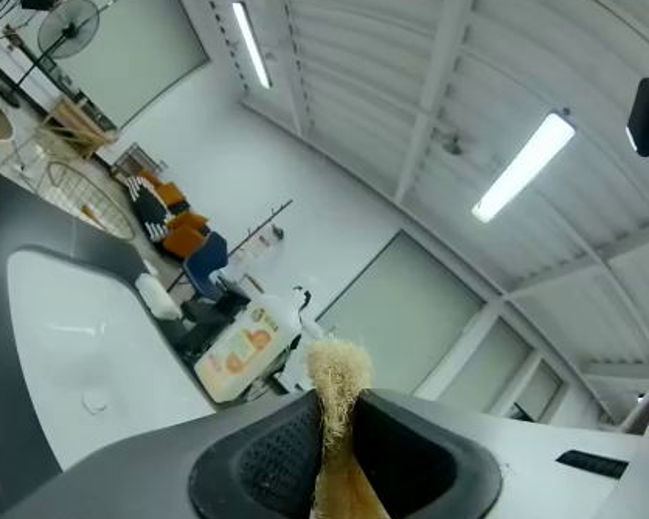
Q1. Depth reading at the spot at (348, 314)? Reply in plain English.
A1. It's roughly 2.94 m from the lens.

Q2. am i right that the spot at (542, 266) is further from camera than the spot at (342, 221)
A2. No.

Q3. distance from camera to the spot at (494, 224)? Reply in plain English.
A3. 2.26 m from the camera.

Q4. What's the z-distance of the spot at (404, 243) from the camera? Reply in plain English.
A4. Estimated at 3.18 m.

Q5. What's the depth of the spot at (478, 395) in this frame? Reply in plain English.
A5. It's 2.40 m away.

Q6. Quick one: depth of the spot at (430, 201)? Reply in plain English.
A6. 2.87 m from the camera.

